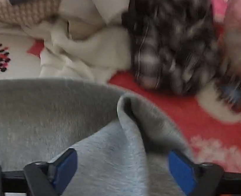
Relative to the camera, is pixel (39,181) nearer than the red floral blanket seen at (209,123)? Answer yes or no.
yes
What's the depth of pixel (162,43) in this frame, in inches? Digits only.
14.5
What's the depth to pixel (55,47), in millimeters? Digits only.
317
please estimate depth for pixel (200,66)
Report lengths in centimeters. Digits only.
36.9
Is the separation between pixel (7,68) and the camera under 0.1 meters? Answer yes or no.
no
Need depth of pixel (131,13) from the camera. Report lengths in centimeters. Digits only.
36.2
